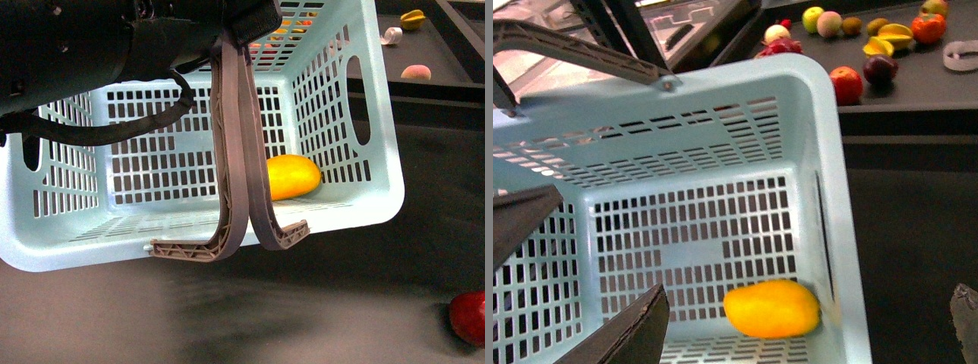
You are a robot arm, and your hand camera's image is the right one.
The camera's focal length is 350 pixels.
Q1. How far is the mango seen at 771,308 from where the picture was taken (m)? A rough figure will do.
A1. 0.37

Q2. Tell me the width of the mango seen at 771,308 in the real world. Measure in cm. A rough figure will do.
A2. 6

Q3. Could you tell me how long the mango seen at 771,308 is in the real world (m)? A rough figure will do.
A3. 0.10

